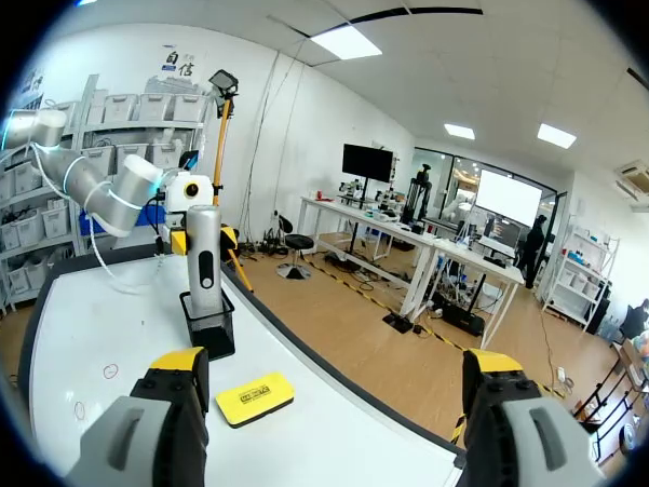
Depth to point column 251, row 135, please. Measure in m. -> 2.37
which one closer to camera, point column 193, row 206 or point column 513, row 349? -> point column 193, row 206
how far away is point column 187, row 104 from the camera in this shot
Measure in m. -> 1.32
Is point column 423, row 156 nearer to the point the photo was taken from than point column 410, row 214? Yes or no? -> No
Can you tell how far point column 320, row 107 is from the camera? Measure in m. -> 2.91
